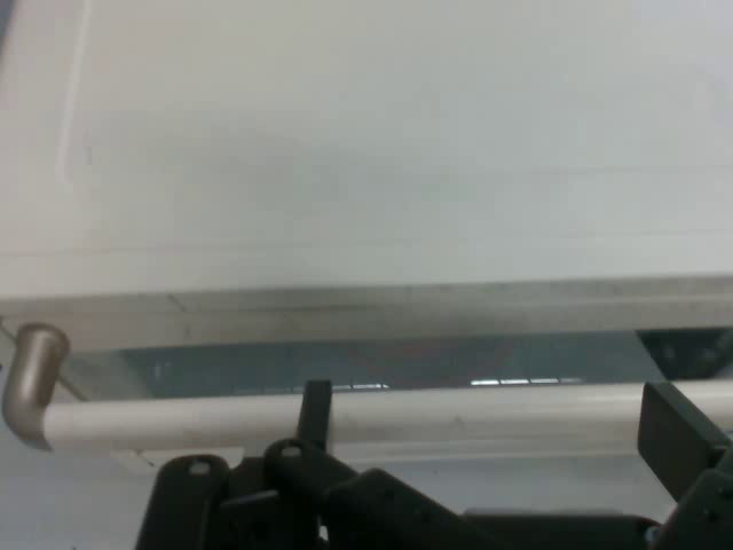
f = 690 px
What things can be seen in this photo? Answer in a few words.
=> Black gripper, white bar handle, pale flat surface, dark glass
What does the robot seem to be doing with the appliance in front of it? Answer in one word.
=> Opening
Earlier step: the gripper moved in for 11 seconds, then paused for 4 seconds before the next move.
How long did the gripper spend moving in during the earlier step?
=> The gripper spent 11 seconds moving in.
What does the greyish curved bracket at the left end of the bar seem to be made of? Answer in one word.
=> Metal
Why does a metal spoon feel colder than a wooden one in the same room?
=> Metal conducts heat away from your hand faster than wood does.
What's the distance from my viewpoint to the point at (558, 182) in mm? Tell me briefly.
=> Close to 306mm.
